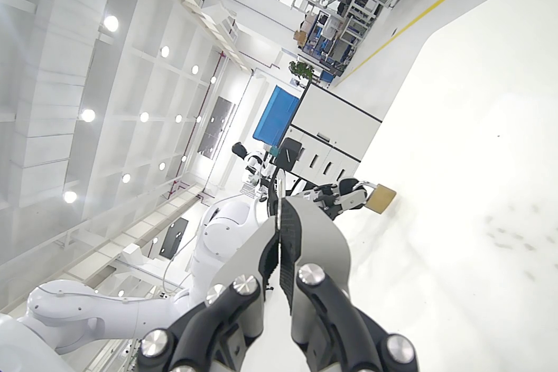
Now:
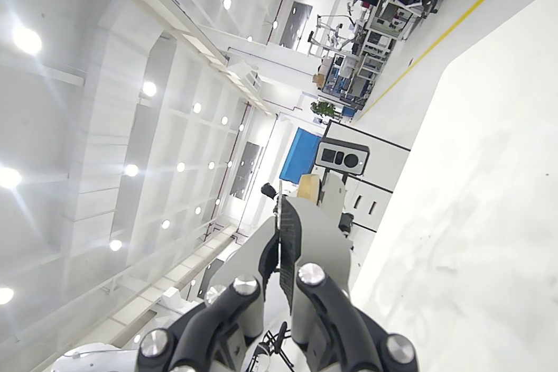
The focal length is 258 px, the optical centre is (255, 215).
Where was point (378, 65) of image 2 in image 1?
[361, 30]
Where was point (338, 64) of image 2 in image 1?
[322, 22]
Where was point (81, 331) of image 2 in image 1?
[34, 284]
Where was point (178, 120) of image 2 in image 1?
[143, 63]
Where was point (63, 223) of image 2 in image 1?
[11, 169]
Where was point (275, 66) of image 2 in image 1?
[254, 15]
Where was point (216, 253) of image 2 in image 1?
[181, 212]
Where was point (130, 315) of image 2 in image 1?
[87, 270]
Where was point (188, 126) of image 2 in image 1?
[154, 71]
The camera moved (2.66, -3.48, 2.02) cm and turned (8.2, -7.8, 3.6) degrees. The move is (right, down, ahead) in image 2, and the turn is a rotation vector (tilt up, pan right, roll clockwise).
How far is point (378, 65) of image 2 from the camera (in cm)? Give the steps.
In image 1: (361, 30)
Lens distortion: too large to triangulate
Estimated depth ≈ 455.3 cm
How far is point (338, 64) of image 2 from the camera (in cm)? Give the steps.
In image 1: (322, 22)
Lens distortion: too large to triangulate
Estimated depth ≈ 477.8 cm
